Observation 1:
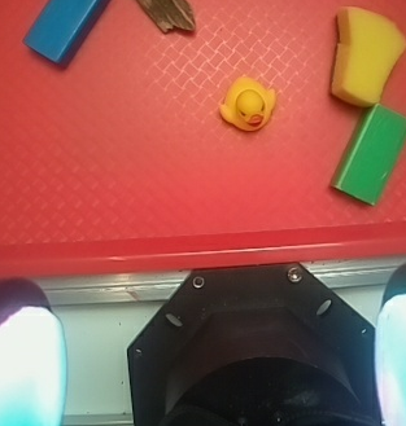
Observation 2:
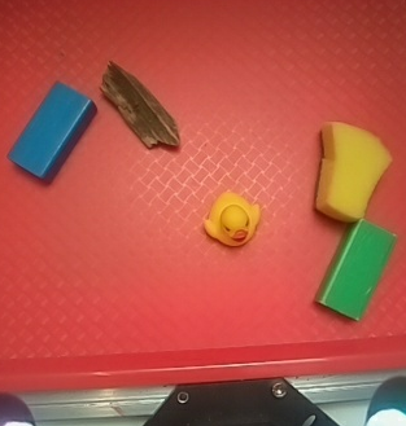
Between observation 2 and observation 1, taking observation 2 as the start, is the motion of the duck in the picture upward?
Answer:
Yes.
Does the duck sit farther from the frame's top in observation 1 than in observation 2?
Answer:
No.
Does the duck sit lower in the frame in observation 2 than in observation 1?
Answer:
Yes.
